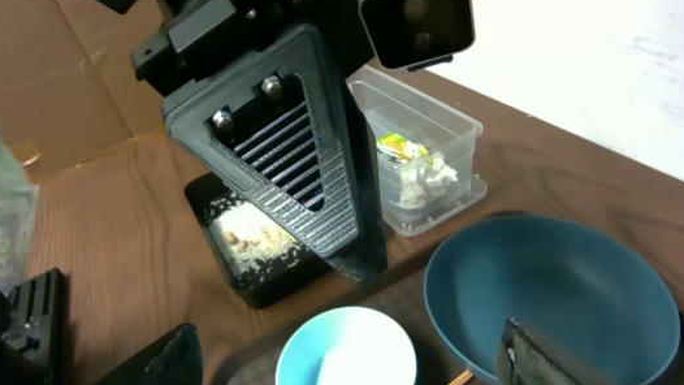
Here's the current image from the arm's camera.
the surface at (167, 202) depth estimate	688 mm
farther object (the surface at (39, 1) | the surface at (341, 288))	The surface at (39, 1)
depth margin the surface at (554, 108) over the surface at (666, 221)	172 mm
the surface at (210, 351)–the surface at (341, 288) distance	157 mm
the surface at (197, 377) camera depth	96 mm
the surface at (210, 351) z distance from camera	448 mm
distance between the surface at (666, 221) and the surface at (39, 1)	976 mm
